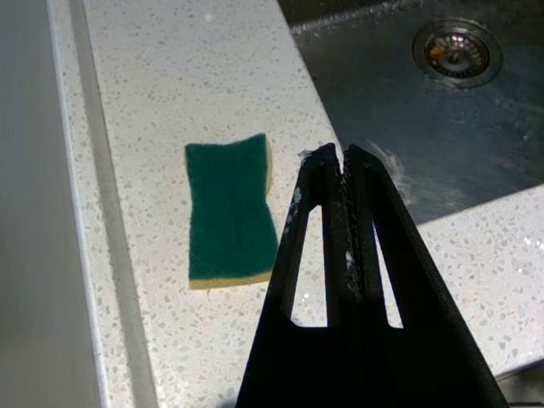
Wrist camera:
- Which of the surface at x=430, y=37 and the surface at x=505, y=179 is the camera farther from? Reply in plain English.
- The surface at x=430, y=37, by depth.
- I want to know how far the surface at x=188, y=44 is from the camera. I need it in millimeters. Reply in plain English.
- Somewhere near 413 millimeters.
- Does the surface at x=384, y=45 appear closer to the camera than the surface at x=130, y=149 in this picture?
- No
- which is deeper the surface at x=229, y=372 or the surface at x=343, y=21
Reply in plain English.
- The surface at x=343, y=21 is farther.
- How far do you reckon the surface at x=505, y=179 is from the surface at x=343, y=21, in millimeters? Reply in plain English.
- I get 305 millimeters.
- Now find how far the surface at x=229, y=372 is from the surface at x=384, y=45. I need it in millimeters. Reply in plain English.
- Close to 531 millimeters.
